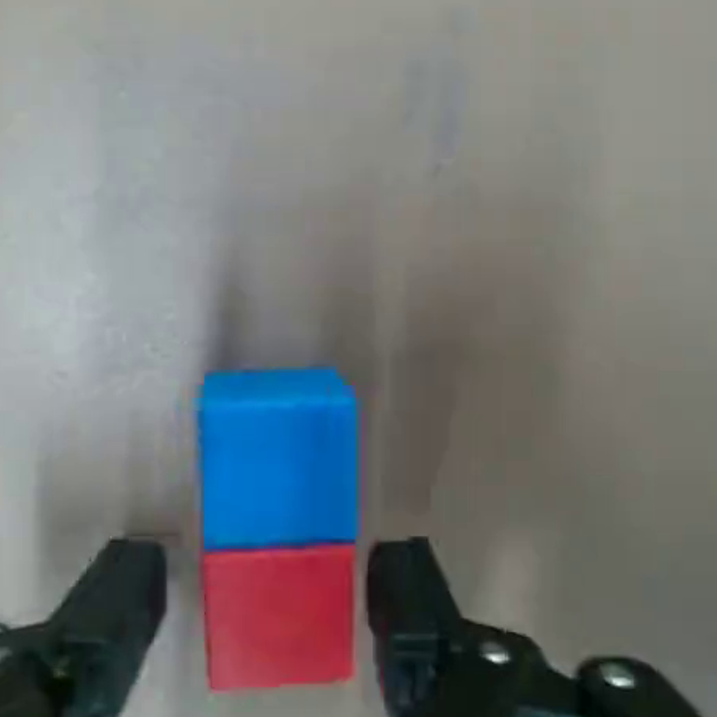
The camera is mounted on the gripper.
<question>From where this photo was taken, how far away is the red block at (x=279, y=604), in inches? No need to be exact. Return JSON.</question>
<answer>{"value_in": 5}</answer>
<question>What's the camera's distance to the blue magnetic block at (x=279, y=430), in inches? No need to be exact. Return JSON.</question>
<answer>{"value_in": 5}</answer>
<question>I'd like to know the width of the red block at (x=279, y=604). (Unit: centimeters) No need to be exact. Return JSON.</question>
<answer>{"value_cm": 3}</answer>
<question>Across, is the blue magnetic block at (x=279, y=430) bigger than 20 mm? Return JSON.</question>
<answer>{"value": true}</answer>
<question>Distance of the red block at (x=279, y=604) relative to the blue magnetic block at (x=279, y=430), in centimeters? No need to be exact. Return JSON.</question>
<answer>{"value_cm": 4}</answer>
